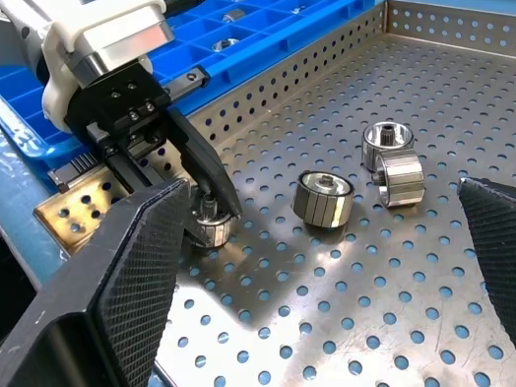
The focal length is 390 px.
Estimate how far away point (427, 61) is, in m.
0.39
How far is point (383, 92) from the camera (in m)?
0.35
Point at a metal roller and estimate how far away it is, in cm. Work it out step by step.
Position in the image: (322, 199)
Endpoints: (295, 193), (350, 206)
Apparent size = √((350 − 295)² + (206 − 193)²) = 57 px
Real size ≈ 3.2 cm
Depth = focal length × real size ÷ apparent size = 390 × 3.2 ÷ 57 = 21.9 cm
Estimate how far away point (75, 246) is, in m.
0.24
